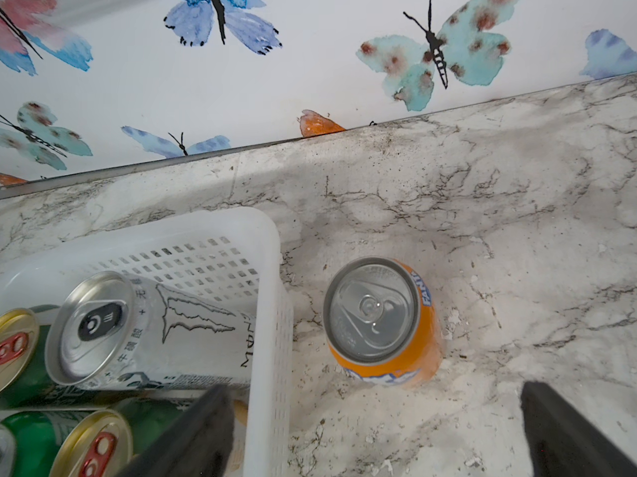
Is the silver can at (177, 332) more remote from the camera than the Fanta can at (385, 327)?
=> Yes
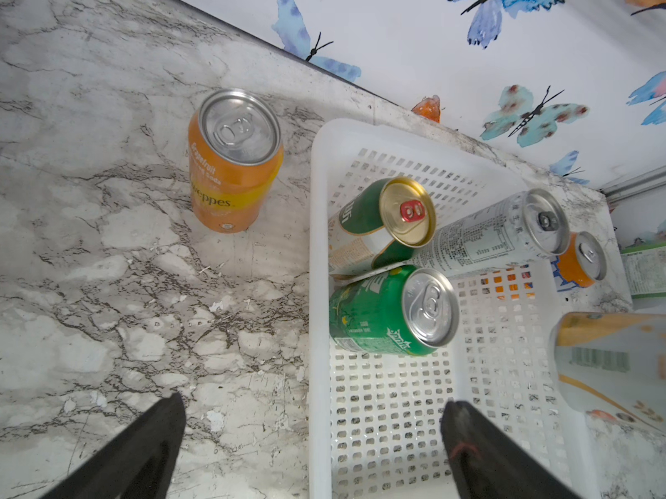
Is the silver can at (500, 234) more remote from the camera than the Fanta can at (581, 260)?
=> No
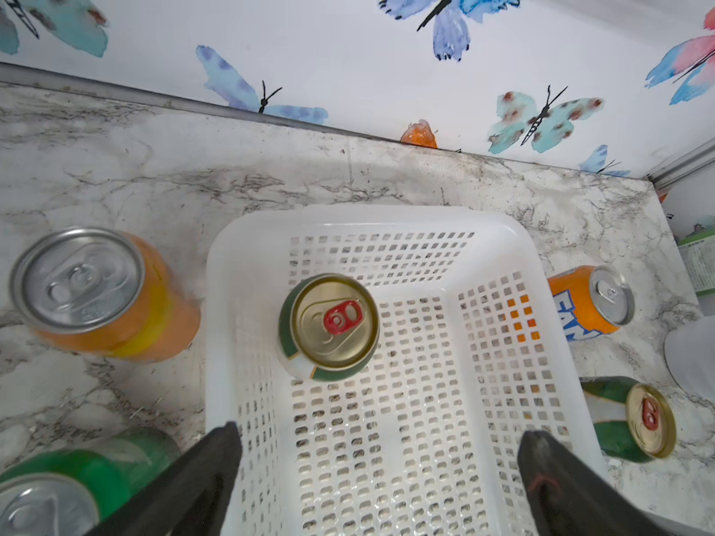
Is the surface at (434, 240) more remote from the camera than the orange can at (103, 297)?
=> Yes
